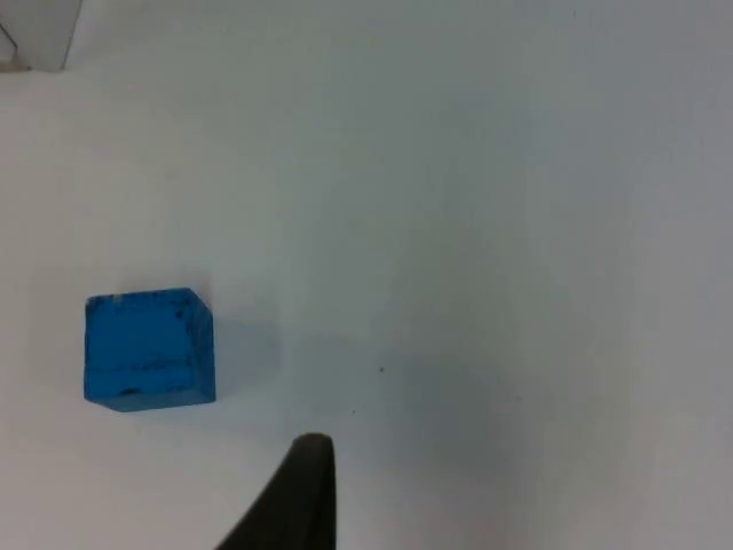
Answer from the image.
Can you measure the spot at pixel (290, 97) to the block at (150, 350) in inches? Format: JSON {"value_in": 7.3}
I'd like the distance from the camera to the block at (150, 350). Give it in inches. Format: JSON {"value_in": 12.9}
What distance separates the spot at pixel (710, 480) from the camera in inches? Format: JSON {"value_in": 14.2}
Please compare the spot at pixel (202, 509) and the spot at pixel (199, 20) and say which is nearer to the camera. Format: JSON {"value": "spot at pixel (202, 509)"}
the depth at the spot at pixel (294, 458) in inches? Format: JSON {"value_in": 4.2}
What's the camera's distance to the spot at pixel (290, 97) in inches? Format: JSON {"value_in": 16.8}
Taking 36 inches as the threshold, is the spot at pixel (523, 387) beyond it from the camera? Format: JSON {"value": false}
